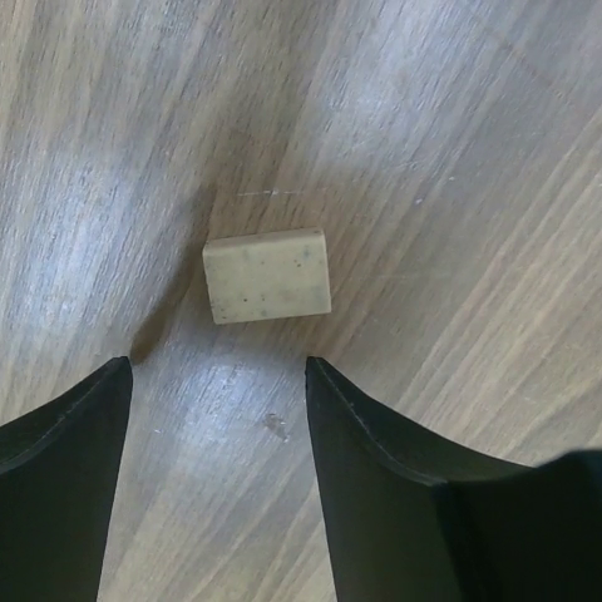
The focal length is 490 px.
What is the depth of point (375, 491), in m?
0.07
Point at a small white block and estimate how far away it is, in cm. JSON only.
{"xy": [265, 276], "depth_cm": 13.4}
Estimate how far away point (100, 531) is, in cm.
11.5
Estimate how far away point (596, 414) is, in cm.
15.3
